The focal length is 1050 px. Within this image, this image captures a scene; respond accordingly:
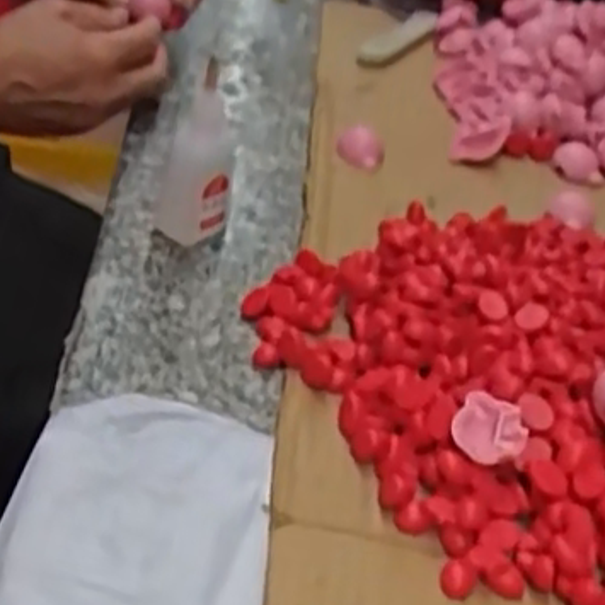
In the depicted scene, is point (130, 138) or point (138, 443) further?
point (130, 138)

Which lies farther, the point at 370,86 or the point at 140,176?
the point at 370,86

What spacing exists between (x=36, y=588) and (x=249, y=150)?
0.339 m

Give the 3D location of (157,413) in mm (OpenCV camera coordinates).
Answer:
(-64, 48, 457)

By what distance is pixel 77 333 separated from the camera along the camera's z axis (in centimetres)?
49.8

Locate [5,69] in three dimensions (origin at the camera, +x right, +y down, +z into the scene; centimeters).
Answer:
(-16.7, -13.2, 57.9)

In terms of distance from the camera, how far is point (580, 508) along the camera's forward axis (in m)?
0.427

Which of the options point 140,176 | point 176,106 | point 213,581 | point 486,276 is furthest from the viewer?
point 176,106

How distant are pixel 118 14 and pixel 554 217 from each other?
28.5cm

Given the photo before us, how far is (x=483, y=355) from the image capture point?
47.0 cm

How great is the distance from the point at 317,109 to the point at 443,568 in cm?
36.9

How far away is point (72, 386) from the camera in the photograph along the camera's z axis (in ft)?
1.538

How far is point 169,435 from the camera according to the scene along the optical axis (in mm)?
447

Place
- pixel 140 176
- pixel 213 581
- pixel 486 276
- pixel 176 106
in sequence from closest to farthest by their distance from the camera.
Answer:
pixel 213 581, pixel 486 276, pixel 140 176, pixel 176 106

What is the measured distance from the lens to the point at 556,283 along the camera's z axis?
20.65 inches

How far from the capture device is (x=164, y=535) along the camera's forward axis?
404mm

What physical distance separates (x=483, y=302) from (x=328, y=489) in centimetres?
11.8

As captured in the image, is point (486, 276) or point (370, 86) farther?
point (370, 86)

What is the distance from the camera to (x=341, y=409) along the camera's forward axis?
468mm

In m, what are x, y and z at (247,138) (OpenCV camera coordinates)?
(-0.035, -0.103, 0.666)

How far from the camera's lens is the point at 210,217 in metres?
0.556

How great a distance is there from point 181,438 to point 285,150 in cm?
25.7

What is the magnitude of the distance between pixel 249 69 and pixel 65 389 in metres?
0.335
